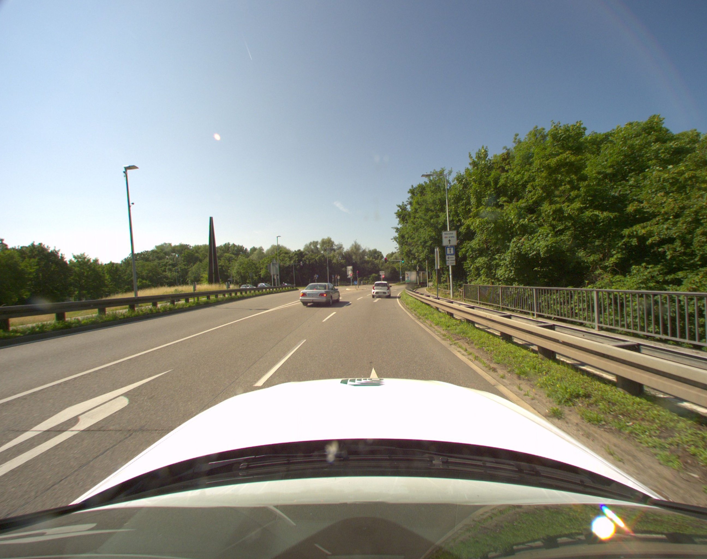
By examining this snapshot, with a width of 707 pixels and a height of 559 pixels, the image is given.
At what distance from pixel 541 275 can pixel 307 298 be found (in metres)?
11.6

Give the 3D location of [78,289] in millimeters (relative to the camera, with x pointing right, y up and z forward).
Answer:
(-65359, -2637, 61713)

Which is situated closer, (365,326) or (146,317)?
(365,326)

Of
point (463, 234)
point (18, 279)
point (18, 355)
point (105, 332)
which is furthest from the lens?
point (18, 279)

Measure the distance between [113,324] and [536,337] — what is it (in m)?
12.3

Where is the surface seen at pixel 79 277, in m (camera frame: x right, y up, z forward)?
(-72.21, 0.09, 68.56)

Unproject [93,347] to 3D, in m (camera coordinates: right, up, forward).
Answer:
(-6.47, -1.67, 6.45)

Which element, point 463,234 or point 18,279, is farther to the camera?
point 18,279

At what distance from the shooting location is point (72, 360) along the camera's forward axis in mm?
5347

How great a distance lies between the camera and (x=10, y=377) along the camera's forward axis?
4.35 metres

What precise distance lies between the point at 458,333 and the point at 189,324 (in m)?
9.33

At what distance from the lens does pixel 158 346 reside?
6.43 meters

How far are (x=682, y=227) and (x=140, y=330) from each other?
16.7 meters

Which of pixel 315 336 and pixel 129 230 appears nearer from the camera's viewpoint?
pixel 315 336

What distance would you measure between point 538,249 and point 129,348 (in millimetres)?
13035

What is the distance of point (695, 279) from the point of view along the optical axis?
23.5 ft

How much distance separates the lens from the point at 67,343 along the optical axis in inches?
272

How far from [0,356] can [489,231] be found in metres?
15.5

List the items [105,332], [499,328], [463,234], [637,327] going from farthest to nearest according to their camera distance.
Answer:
1. [463,234]
2. [105,332]
3. [637,327]
4. [499,328]

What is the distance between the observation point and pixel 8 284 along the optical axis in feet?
147

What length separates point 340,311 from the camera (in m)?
13.6

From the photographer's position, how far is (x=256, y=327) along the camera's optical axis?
9180 mm

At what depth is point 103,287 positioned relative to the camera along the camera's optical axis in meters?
74.5
